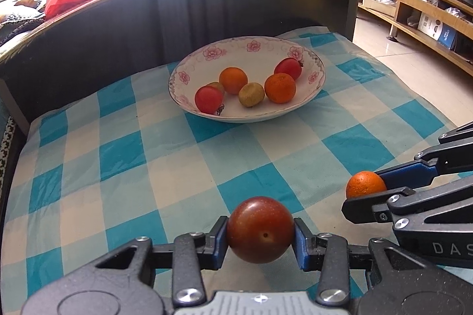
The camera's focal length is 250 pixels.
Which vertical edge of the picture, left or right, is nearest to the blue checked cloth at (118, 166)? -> left
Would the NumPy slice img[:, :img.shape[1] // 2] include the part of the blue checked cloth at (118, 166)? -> yes
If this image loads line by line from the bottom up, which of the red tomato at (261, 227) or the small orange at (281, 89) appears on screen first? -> the red tomato
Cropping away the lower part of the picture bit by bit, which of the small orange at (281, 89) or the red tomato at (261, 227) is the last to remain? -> the small orange
